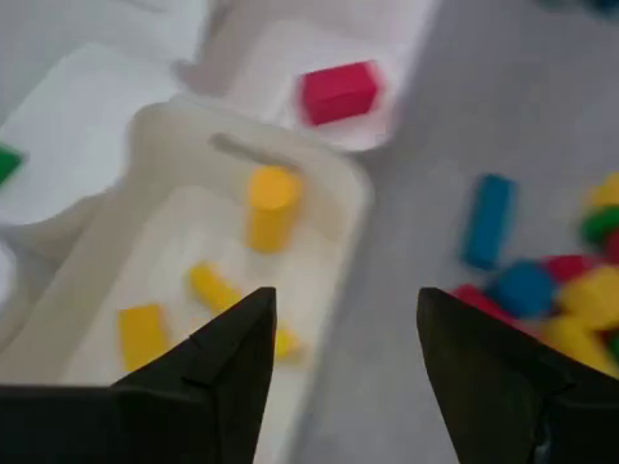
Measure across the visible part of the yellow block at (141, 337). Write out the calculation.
True span: about 2.6 cm
Edge pixels: (122, 341), (166, 332)
Apparent span = sqrt((166 - 122)^2 + (341 - 332)^2) = 45 px
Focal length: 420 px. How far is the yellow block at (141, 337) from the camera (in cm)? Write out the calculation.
Depth = focal length * true span / apparent span = 420 * 2.6 / 45 = 24.3 cm
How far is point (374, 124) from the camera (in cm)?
34.0
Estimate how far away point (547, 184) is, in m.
0.342
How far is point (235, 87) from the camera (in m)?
0.345
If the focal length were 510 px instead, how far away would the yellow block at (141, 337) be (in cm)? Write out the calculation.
Depth = focal length * true span / apparent span = 510 * 2.6 / 45 = 29.5 cm
